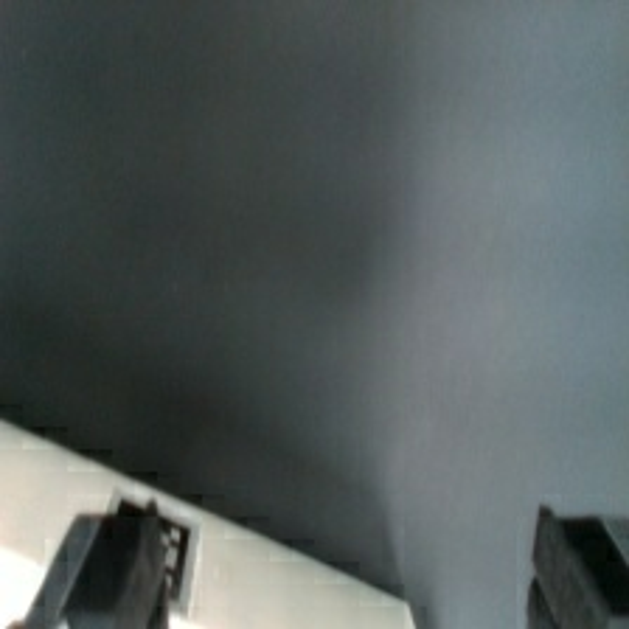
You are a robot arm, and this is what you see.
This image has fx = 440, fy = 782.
1. What's the spatial distance between the surface at (447, 259) and the surface at (341, 228)? A rough figure will do.
A straight line from the surface at (447, 259) to the surface at (341, 228) would be 3 cm long.
2. How far off is the surface at (447, 259) from whoever took this picture? A rough figure will do.
The distance from the camera to the surface at (447, 259) is 14 cm.
3. 30 cm — is the surface at (341, 228) closer than that to the camera?
yes
4. Depth estimate for the surface at (571, 88), please. A rough figure will do.
The photo places the surface at (571, 88) at a depth of 13 cm.
5. What distance is the surface at (175, 228) from the camera at? A rough figure will do.
Along the camera's viewing axis, the surface at (175, 228) is 13 cm out.
6. What depth does the camera see the surface at (26, 214) at? A rough figure will do.
In this image, the depth of the surface at (26, 214) is roughly 12 cm.
7. From where this photo was taken, how far away is the surface at (374, 88)? A rough figure will do.
The surface at (374, 88) sits 13 cm from the camera.
8. I'd like the distance from the camera to the surface at (15, 520). A rough figure will do.
The distance from the camera to the surface at (15, 520) comes out to 12 cm.
